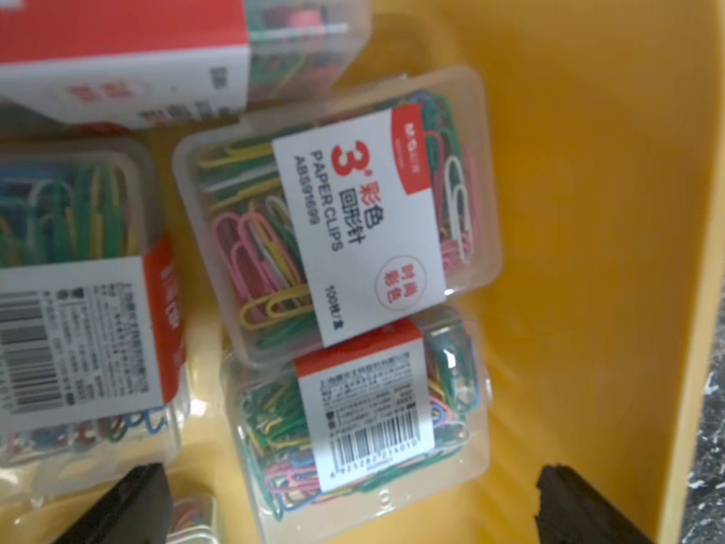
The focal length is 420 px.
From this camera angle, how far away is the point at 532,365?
111 millimetres

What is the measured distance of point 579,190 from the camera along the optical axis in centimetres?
8.8

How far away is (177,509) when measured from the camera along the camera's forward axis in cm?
11.8

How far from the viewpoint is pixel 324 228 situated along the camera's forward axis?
88mm

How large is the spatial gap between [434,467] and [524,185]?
0.077 metres

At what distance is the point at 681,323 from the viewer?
76 millimetres

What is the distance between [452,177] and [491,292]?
37mm

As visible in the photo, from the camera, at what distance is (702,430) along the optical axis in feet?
0.656

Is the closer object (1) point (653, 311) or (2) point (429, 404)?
(1) point (653, 311)

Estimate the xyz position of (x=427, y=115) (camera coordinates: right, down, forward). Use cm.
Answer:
(1.4, -3.2, 9.0)

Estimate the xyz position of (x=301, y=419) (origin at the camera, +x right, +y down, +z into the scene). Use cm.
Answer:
(-1.5, 3.3, 10.1)

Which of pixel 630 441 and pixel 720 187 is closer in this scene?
pixel 720 187

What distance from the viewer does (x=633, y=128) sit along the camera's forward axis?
0.075 meters

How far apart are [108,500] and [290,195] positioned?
0.065m

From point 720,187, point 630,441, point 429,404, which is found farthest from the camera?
point 429,404

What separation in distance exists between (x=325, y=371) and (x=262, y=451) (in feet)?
0.084

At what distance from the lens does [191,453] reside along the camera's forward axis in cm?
12.0
